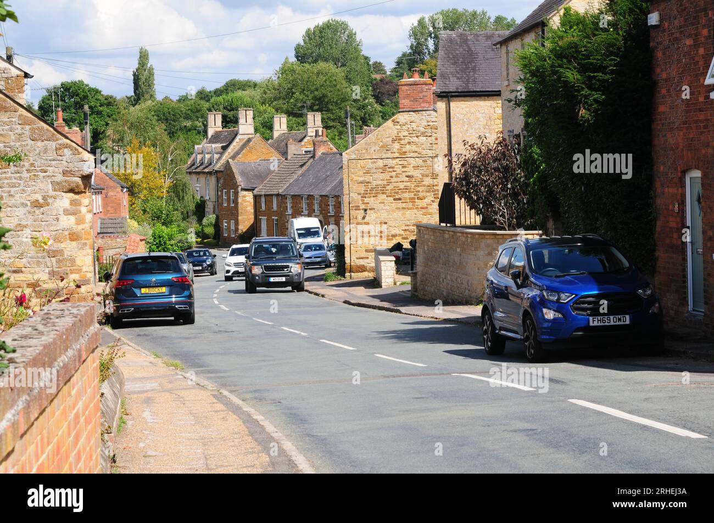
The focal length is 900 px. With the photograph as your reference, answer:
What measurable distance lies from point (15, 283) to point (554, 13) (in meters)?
20.0

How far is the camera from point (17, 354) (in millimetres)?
4398

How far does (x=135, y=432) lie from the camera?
29.5ft

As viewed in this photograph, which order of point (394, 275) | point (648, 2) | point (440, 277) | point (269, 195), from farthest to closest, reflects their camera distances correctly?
point (269, 195) → point (394, 275) → point (440, 277) → point (648, 2)

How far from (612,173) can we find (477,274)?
7605 millimetres

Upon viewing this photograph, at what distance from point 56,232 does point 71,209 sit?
63 cm

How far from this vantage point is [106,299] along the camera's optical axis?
901 inches

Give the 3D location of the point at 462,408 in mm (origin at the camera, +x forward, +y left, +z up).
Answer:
(9945, -1157, -1619)

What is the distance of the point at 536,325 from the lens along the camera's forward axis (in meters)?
13.3

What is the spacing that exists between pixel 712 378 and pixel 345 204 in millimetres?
33664

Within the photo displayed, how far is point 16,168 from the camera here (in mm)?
20469

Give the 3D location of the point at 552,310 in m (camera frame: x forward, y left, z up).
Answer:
(13.15, -2.85, -0.71)

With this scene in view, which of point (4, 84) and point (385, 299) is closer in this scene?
point (4, 84)

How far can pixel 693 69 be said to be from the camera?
15.7 metres

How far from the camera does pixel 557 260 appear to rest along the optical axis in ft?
47.0

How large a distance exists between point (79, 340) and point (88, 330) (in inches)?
17.5

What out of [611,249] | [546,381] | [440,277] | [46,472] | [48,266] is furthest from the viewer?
[440,277]

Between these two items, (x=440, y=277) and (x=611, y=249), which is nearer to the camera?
(x=611, y=249)

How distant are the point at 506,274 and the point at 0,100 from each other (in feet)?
40.3

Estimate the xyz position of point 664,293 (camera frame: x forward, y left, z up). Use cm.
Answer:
(1700, -579, -61)

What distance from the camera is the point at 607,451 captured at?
7.44 metres

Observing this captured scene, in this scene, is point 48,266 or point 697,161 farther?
point 48,266

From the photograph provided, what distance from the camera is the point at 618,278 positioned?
1359cm
